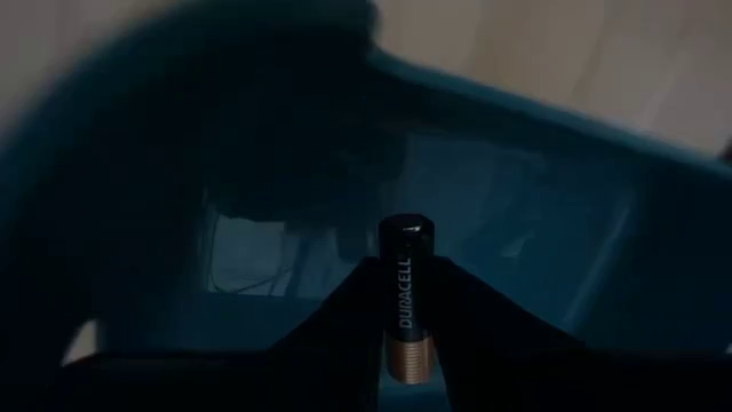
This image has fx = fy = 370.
When the teal tray located at (x=549, y=229) and point (x=89, y=86) are compared by camera distance, the farther is the teal tray located at (x=549, y=229).
Point (x=570, y=54) sits 5 inches from the camera.
The teal tray located at (x=549, y=229) and point (x=241, y=195) sit about 5 inches from each other.
Measured from the camera, the black-and-copper battery located at (x=407, y=300) is 4 inches away.
Of point (x=311, y=74) and point (x=639, y=254), the lower depth value goes to point (x=311, y=74).
